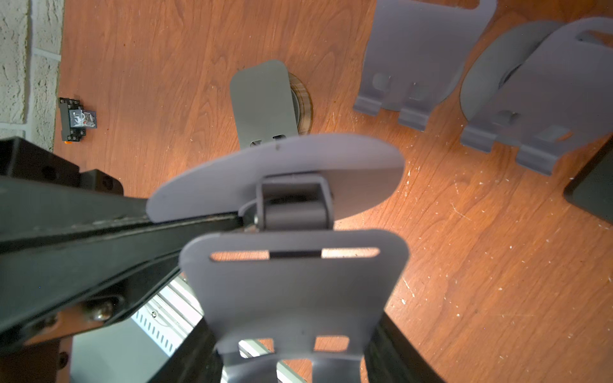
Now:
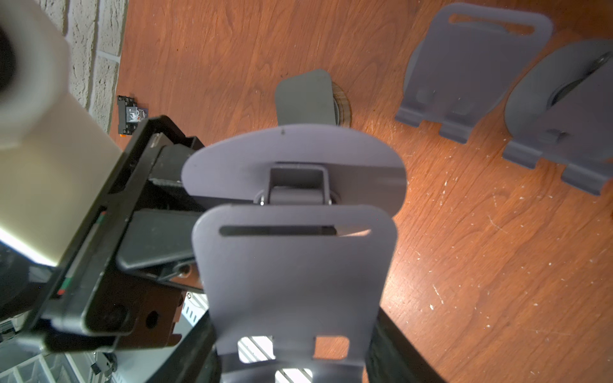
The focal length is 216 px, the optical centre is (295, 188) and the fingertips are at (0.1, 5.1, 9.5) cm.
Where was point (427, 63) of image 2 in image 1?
[379, 45]
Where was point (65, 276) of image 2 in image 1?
out of view
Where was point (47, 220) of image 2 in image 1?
out of view
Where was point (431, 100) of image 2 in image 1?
[388, 86]
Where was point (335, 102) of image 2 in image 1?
[293, 94]
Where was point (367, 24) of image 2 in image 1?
[322, 11]
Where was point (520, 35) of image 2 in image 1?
[465, 9]
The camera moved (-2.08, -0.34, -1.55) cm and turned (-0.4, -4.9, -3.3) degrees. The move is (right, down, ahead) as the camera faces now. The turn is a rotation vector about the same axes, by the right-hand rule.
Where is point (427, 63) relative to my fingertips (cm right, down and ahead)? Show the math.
In image 1: (379, 45)
Lens distortion: small
Corrected for the turn = (379, 45) rotated by (0.4, 4.9, 3.3) degrees = (410, 43)
Shift in y = 43 - 63 = -20 px
Pixels from centre = 43 - 188 = -145 px
Depth = (focal length · move down - pixels from centre · move ahead) / shift = (216 · (-0.34) - (-145) · (-1.55)) / (-20) = (-73.44 - 224.75) / (-20) = -298.19 / (-20) = 14.9 cm
Right of the camera ≈ 9.1 cm
Down from the camera ≈ -8.1 cm
Offset = (right, down, depth) - fingertips = (9.1, -8.1, 14.9) - (0.1, 5.1, 9.5) = (9.0, -13.2, 5.4) cm
Between the fingers? no
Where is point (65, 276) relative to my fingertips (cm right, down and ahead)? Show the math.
In image 1: out of view, so can't triangulate
Depth by eye ≈ 8.4 cm
Right of the camera ≈ -9.0 cm
Down from the camera ≈ 3.2 cm
Offset = (right, down, depth) - fingertips = (-9.0, 3.2, 8.4) - (0.1, 5.1, 9.5) = (-9.1, -1.9, -1.1) cm
Between the fingers? no
